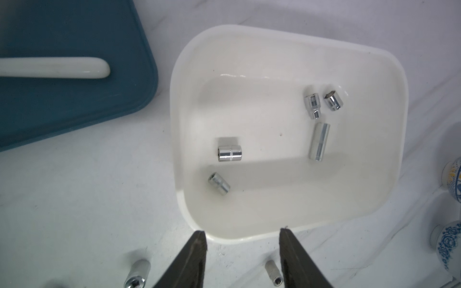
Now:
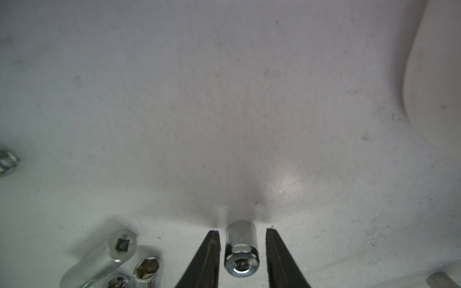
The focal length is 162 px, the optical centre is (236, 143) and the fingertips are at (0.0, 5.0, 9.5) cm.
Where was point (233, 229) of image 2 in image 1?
[133, 266]
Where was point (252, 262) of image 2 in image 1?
[140, 281]
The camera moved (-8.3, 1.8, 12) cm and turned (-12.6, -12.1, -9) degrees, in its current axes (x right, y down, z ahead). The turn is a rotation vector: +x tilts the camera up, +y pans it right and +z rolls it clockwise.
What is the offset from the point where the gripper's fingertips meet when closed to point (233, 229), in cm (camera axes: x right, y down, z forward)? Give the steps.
In image 1: (133, 266)
Lens distortion: small
With the camera's turn undone = (133, 266) rotated by (12.6, 12.1, 9) degrees = (173, 197)
Shift in x = 173 − 233 = -60 px
Pixels from centre = 173 − 236 = -63 px
Depth = (focal length × move right − pixels from centre × move ahead) / shift = (162 × (-8.3) − (-63) × 12) / (-60) = (-1344.6 − (-756)) / (-60) = -588.6 / (-60) = 9.8 cm
Right of the camera ≈ -0.2 cm
Down from the camera ≈ 4.8 cm
From the fingertips = (right, down, depth) − fingertips = (-0.2, 4.8, 9.8) − (0.0, 5.0, 9.5) = (-0.2, -0.2, 0.3) cm
Is that point where the fingertips would close? yes
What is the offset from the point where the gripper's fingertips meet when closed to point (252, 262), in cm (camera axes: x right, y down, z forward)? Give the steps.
In image 1: (140, 281)
Lens distortion: small
With the camera's turn undone = (140, 281) rotated by (12.6, 12.1, 9) degrees = (177, 209)
Shift in x = 177 − 252 = -75 px
Pixels from centre = 177 − 236 = -59 px
Depth = (focal length × move right − pixels from centre × move ahead) / shift = (162 × (-8.3) − (-59) × 12) / (-75) = (-1344.6 − (-708)) / (-75) = -636.6 / (-75) = 8.5 cm
Right of the camera ≈ 0.8 cm
Down from the camera ≈ 5.8 cm
From the fingertips = (right, down, depth) − fingertips = (0.8, 5.8, 8.5) − (0.0, 5.0, 9.5) = (0.8, 0.8, -1.0) cm
Is that point where the fingertips would close? yes
